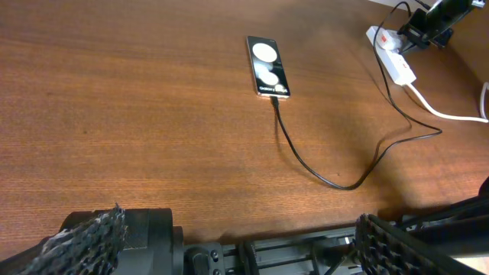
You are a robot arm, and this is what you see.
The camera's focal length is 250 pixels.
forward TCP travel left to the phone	44.5 cm
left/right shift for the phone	right by 4.9 cm
